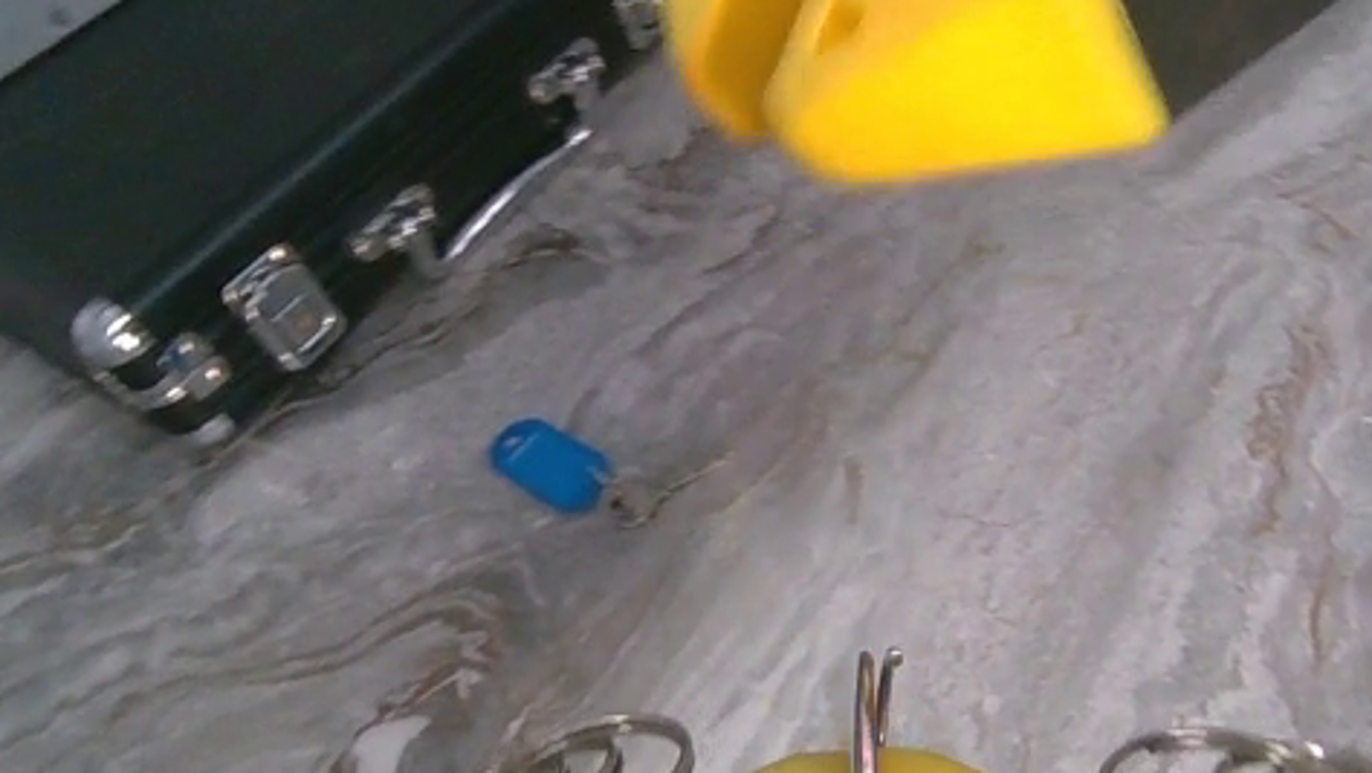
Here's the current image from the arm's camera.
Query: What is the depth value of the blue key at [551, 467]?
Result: 0.356 m.
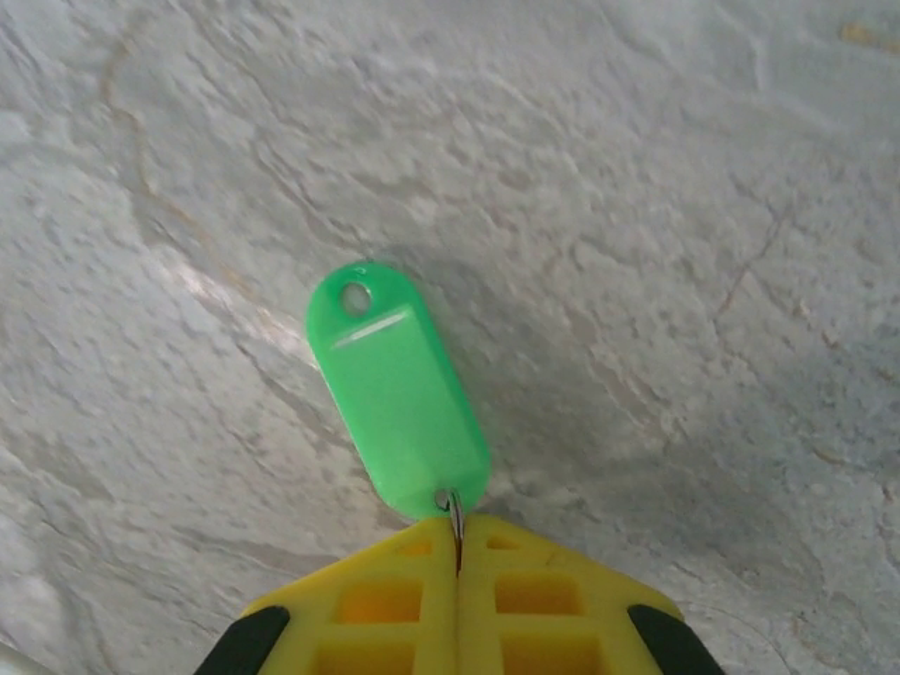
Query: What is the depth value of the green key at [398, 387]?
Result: 0.096 m.
